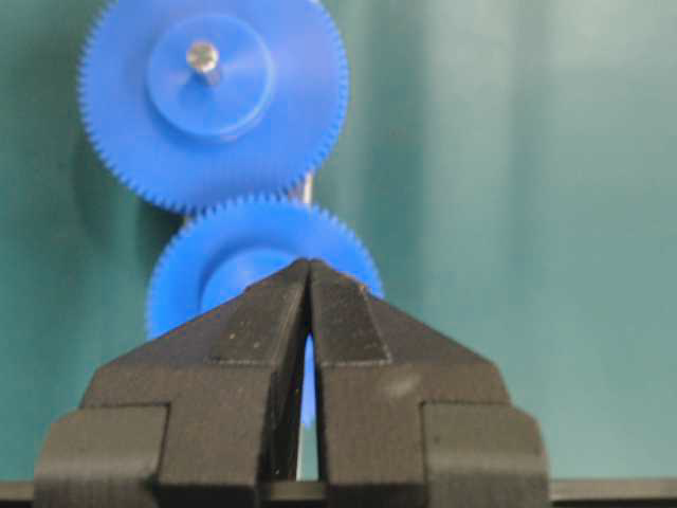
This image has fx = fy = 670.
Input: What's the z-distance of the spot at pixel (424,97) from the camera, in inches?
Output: 13.6 inches
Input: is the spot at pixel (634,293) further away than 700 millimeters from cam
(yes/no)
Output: no
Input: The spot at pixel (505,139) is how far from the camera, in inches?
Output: 13.5 inches
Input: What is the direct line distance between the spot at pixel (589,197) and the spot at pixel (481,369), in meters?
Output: 0.272 meters
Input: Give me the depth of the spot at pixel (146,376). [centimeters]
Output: 9.2 centimeters
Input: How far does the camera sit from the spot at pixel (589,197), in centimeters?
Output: 33.9 centimeters
